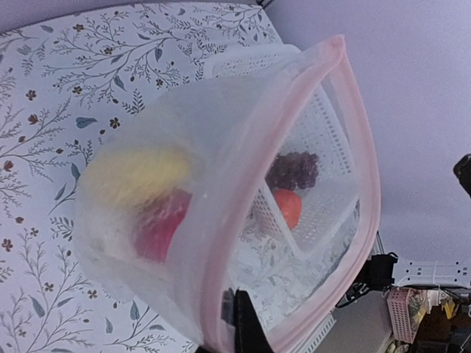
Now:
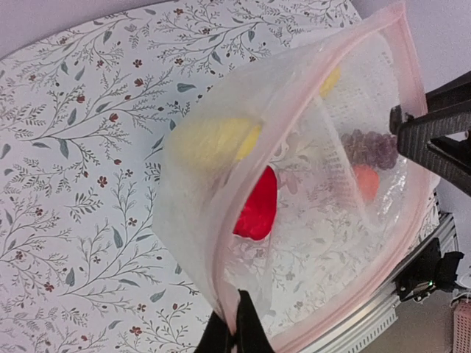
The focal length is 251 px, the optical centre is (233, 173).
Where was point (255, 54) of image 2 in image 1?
[162, 75]
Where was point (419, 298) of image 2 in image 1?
[353, 298]
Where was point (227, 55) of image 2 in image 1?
[131, 79]
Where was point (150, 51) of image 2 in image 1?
[45, 78]
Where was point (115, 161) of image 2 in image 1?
[16, 219]
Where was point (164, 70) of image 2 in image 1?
[61, 103]
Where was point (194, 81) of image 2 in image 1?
[95, 113]
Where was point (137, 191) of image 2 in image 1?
[46, 252]
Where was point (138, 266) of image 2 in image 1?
[67, 333]
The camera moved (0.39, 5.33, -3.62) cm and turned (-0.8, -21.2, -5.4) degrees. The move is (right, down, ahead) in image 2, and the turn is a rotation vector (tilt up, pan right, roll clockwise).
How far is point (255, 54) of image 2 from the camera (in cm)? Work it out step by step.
Match in image 1: (162, 75)
Lens distortion: too large to triangulate
Estimated depth ≈ 44.7 cm
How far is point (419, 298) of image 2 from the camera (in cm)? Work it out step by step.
Match in image 1: (353, 298)
Lens distortion: too large to triangulate
Estimated depth ≈ 47.5 cm
